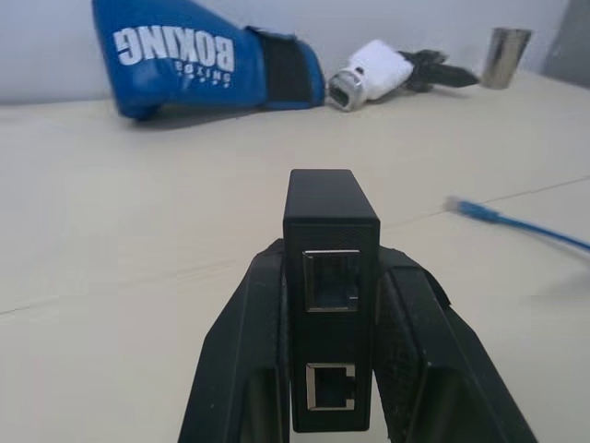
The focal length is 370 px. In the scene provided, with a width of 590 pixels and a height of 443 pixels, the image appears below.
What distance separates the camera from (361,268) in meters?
0.07

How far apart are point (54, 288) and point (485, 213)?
0.30 metres

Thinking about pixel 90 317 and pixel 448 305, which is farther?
pixel 90 317

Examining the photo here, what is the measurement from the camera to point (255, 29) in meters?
0.44

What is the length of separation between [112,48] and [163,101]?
0.220 feet

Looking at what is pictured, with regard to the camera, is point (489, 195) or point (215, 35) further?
point (215, 35)

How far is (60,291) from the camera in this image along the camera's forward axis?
0.21m

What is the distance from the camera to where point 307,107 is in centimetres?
47.7

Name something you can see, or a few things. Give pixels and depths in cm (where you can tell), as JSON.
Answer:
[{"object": "box", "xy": [331, 231], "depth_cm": 7.3}, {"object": "blue Ethernet cable", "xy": [536, 231]}]

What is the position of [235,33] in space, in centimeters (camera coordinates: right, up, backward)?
(-6.7, 21.7, -41.2)

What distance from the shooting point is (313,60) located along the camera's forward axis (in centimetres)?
47.2

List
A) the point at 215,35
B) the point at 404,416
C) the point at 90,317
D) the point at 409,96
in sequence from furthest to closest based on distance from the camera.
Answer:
1. the point at 409,96
2. the point at 215,35
3. the point at 90,317
4. the point at 404,416

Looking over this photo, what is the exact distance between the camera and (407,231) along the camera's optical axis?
0.863 feet

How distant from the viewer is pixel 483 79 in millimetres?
581

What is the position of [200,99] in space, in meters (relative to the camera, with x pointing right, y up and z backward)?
(-0.104, 0.137, -0.400)

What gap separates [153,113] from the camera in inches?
16.48

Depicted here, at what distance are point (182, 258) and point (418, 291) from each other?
7.61 inches

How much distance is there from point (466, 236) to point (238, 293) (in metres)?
0.23
